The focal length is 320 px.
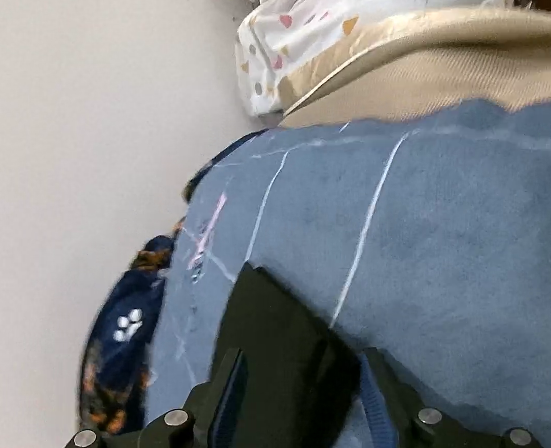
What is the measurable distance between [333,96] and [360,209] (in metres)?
0.24

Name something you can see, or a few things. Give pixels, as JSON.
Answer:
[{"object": "pants", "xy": [282, 337]}]

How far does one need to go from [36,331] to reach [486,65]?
935 millimetres

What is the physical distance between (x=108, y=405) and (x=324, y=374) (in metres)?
0.59

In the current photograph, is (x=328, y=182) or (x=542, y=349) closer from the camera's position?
(x=542, y=349)

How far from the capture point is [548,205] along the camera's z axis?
0.08 meters

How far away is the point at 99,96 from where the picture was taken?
24.22 inches

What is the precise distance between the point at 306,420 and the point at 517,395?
0.10 meters

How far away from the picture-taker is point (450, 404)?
0.262ft

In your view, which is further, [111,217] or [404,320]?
[111,217]

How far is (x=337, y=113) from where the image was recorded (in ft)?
1.07

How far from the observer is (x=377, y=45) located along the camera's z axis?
1.018 feet

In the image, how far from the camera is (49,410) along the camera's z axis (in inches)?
23.02

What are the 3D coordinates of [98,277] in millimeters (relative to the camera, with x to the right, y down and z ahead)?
(-408, 106, 640)

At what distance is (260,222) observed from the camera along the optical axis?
26.2cm

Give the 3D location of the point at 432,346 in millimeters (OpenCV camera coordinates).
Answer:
(55, 41, 95)

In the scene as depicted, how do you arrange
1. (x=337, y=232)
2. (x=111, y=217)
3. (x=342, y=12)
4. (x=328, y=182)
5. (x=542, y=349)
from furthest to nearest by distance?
(x=111, y=217) > (x=342, y=12) > (x=328, y=182) > (x=337, y=232) > (x=542, y=349)

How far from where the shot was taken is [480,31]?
207 mm
